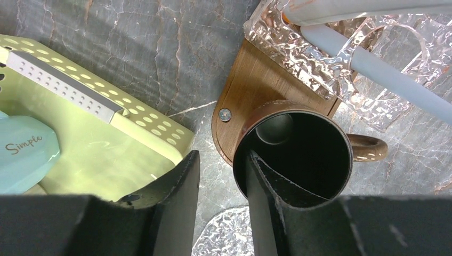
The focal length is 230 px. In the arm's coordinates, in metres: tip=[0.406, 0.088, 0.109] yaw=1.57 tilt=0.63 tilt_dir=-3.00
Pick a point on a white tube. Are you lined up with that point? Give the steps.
White tube: pixel (322, 37)
Where the gripper would land if it went straight down: (230, 127)
Offset right in the image ≈ 0.052 m
Offset up in the image ≈ 0.070 m
Image right, in the arm's axes = (cos(yaw), sin(yaw)) = (cos(1.57), sin(1.57)) = (0.001, 1.000)
Image up, in the arm's axes = (-sin(yaw), cos(yaw)) = (-1.000, 0.001)
Move = offset right × image right + offset up × image up = 0.052 × (0.001, 1.000) + 0.070 × (-1.000, 0.001) = (-0.070, 0.052) m
Target = tip + move = (0.406, 0.088) + (-0.070, 0.052) = (0.336, 0.140) m
Length of the move = √((-0.070)² + 0.052²) = 0.087 m
Lined up (within 0.02 m)? 0.087 ≥ 0.02, so no
